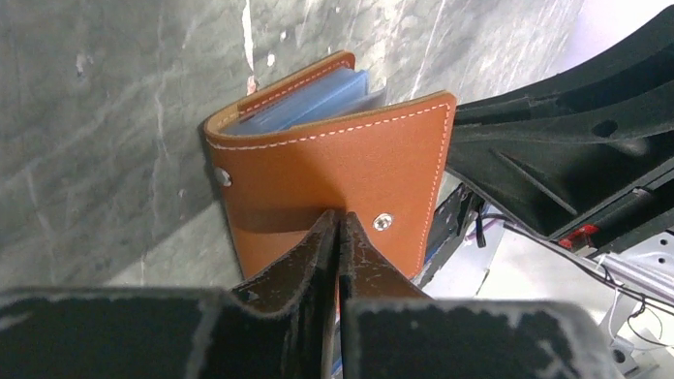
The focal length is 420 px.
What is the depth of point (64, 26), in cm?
8.7
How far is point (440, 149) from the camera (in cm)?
15.0
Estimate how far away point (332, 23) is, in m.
0.16
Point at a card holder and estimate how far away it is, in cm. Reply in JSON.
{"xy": [353, 163], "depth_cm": 13.8}
